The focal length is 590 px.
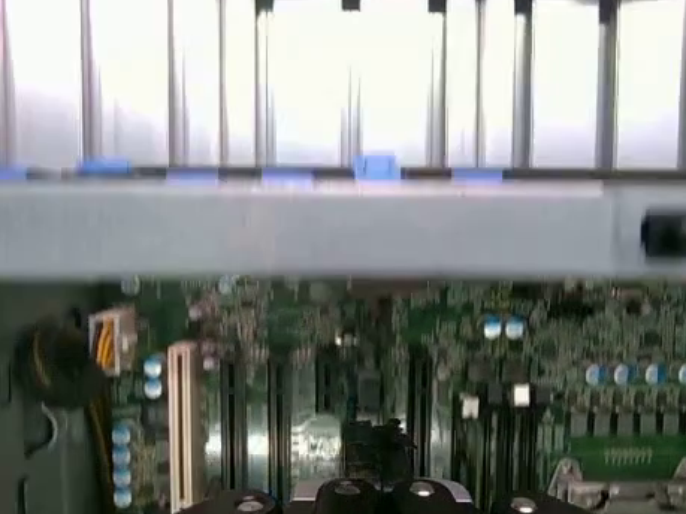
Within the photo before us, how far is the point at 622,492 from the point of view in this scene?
26.0 cm

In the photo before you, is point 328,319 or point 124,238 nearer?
point 124,238

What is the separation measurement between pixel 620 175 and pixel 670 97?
2.01 inches

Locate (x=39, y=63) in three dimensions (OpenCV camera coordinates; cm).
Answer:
(-13.7, -8.8, 26.5)

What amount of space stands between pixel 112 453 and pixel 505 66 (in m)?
0.249

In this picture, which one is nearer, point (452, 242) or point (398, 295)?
point (452, 242)

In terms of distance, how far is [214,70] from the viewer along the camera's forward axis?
0.880 ft

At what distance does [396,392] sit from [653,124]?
17.3 cm

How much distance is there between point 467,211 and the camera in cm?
10.5

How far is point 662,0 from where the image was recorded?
0.271m

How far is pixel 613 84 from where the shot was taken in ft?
0.893

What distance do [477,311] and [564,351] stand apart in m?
0.043

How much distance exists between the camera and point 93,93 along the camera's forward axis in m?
0.267

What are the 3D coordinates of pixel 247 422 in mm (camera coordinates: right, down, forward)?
(-42, 73, 258)

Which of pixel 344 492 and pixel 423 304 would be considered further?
pixel 423 304

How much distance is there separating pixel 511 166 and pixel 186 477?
0.657ft

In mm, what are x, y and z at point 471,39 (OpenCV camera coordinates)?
(59, -100, 271)

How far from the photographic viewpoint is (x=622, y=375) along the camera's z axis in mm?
252

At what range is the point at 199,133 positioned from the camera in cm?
26.9

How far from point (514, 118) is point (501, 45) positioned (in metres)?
0.034

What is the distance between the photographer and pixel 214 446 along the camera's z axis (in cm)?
25.8
